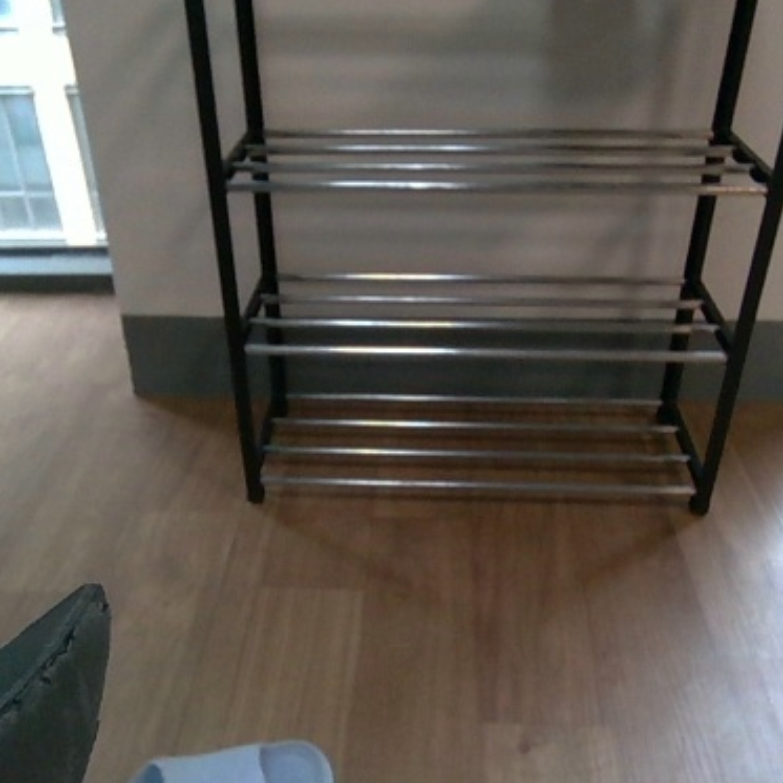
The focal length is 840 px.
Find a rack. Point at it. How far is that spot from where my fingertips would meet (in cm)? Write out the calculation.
Where the fingertips would meet: at (454, 615), depth ≈ 10.0 cm
Rack: at (572, 443), depth ≈ 102.5 cm
Forward = object depth - fingertip depth = 102.5 - 10.0 = 92.5 cm
Right of the fingertips ≈ 21.6 cm
Down from the fingertips ≈ -0.3 cm
Total distance = sqrt(forward^2 + right^2 + down^2) = sqrt(92.5^2 + 21.6^2 + (-0.3)^2) = 95.0 cm
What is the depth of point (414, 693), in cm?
70.7
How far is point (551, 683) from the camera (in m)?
0.71
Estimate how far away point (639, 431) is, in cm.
102.1
